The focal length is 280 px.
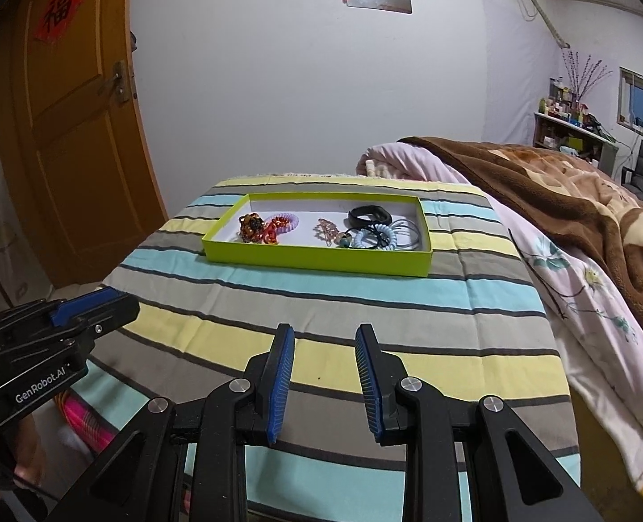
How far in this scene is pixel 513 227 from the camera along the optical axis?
17.26 inches

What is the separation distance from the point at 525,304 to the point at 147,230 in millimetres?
1329

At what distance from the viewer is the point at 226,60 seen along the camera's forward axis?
1018 millimetres

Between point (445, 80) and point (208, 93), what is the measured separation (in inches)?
53.79

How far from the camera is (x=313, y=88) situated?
47.55 inches

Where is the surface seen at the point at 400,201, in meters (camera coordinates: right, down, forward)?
(0.120, -0.091, 0.399)

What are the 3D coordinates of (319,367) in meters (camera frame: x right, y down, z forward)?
(-0.001, 0.087, 0.214)

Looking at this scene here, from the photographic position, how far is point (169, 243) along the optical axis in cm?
39.0

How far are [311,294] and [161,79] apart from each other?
1.406m

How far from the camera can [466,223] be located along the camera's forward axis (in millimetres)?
374

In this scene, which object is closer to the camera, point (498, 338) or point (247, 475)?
point (247, 475)

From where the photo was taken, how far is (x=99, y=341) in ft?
0.760

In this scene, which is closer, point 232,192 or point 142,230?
point 232,192

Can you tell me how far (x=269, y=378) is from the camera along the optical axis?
84mm

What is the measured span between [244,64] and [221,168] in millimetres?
571

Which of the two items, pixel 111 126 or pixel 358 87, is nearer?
pixel 111 126

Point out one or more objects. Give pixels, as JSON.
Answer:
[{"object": "orange door", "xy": [70, 112]}]

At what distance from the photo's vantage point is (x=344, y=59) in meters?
1.142
